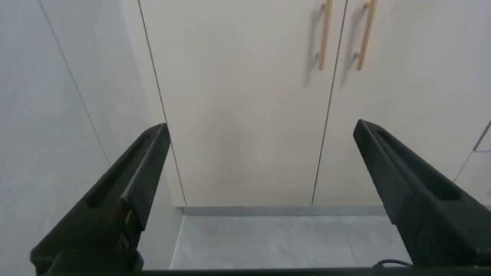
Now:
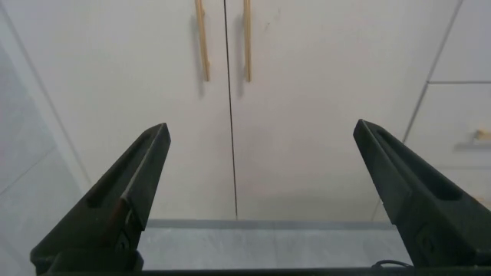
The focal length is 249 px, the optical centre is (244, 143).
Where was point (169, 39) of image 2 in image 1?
[289, 29]
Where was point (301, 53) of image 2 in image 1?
[405, 43]
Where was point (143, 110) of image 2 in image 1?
[248, 96]
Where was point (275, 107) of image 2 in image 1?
[371, 94]
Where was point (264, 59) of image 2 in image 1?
[372, 49]
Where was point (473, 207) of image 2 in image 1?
on the gripper
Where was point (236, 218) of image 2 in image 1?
[309, 204]
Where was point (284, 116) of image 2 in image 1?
[377, 103]
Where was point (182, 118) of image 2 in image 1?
[283, 105]
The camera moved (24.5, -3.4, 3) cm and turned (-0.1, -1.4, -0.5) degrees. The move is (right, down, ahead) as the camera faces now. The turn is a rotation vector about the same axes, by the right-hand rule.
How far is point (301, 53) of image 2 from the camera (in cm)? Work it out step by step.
Match in image 1: (405, 43)
Lens distortion: too large to triangulate
Depth ~ 46.9 cm
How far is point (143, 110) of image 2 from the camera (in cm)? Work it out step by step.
Match in image 1: (248, 96)
Lens distortion: small
With the camera's turn undone = (248, 96) rotated by (0.1, 1.4, 0.5) degrees = (255, 96)
Disparity in x = 255 - 143 = 112 px
Pixels from centre = 255 - 244 = 11 px
Depth = (focal length * move right - pixels from centre * move ahead) / disparity = (249 * 24.5 - 11 * 3) / 112 = (6100.5 - 33) / 112 = 6067.5 / 112 = 54.2 cm
